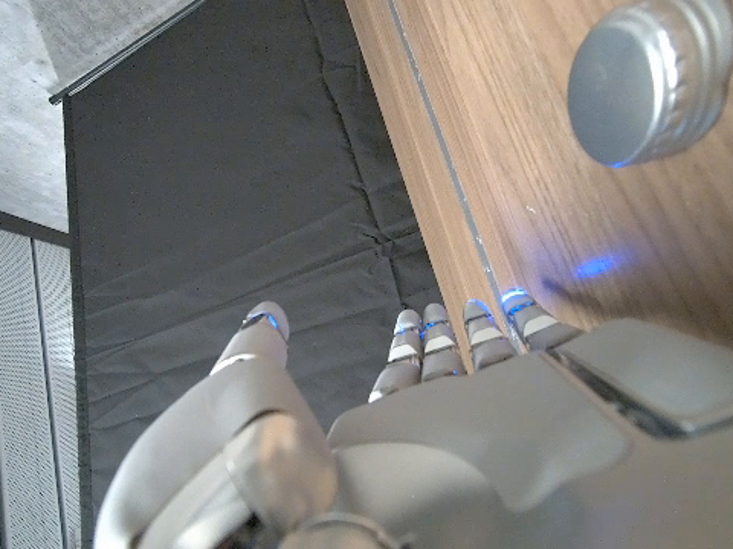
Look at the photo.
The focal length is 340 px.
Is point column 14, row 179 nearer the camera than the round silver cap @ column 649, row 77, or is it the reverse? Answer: the round silver cap @ column 649, row 77
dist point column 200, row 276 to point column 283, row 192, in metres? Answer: ~0.26 m
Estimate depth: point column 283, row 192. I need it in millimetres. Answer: It's 741 mm away.
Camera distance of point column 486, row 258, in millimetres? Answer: Estimated at 283 mm.
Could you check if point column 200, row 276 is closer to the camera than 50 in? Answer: yes
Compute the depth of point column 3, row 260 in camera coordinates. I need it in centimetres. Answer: 132 cm or so.
